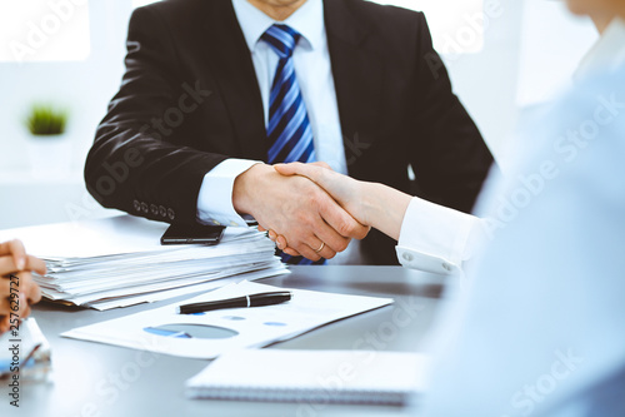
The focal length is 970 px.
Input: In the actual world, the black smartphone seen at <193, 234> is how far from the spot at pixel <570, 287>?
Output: 0.71 metres
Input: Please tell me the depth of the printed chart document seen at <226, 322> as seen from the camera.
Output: 1.07 metres
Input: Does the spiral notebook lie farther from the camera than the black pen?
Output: no
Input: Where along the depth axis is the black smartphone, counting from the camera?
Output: 1.32 metres
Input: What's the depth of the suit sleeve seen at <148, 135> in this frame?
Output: 1.54 metres
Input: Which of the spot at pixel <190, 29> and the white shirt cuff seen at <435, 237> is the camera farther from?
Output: the spot at pixel <190, 29>
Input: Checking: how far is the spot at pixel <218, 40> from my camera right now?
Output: 1.69 metres
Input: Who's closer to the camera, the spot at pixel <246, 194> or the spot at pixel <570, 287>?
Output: the spot at pixel <570, 287>
